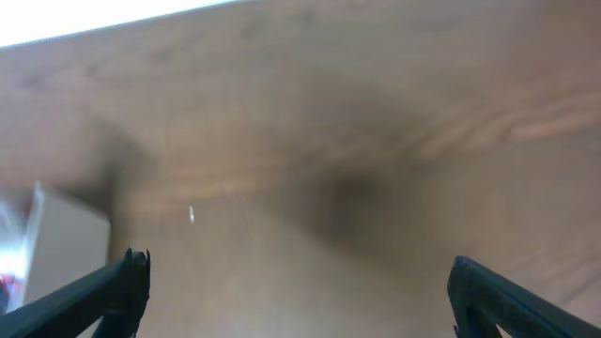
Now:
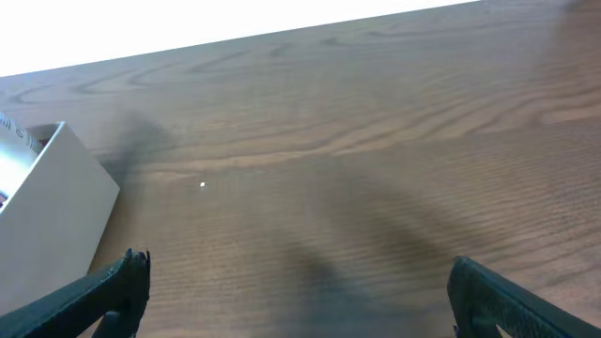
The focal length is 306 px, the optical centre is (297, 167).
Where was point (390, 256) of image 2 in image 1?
[366, 286]
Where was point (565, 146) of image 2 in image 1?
[525, 164]
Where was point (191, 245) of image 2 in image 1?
[192, 281]
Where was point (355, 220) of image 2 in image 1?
[336, 250]
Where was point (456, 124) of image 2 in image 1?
[431, 137]
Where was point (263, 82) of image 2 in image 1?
[236, 77]
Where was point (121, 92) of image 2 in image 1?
[81, 91]
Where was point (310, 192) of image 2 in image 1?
[295, 220]
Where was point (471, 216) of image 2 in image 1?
[436, 243]
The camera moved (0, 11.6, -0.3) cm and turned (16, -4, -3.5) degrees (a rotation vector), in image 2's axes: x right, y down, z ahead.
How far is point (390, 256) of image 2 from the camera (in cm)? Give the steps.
Match in image 1: (366, 286)
Lens distortion: small
Corrected for the turn = (366, 286) rotated by (-16, 4, 3.5) degrees = (391, 409)
Parallax in y = 409 - 256 = 153 px
Pixels from centre = 409 - 167 = 242 px
Depth = (focal length * move down - pixels from centre * move ahead) / parallax = (306 * 11.6 - 242 * (-0.3)) / 153 = (3549.6 - (-72.6)) / 153 = 3622.2 / 153 = 23.7 cm
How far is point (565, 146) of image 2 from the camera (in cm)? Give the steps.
Match in image 1: (525, 164)
Lens distortion: small
Corrected for the turn = (525, 164) rotated by (-16, 4, 3.5) degrees = (569, 270)
Parallax in y = 270 - 146 = 124 px
Pixels from centre = 270 - 167 = 103 px
Depth = (focal length * move down - pixels from centre * move ahead) / parallax = (306 * 11.6 - 103 * (-0.3)) / 124 = (3549.6 - (-30.9)) / 124 = 3580.5 / 124 = 28.9 cm
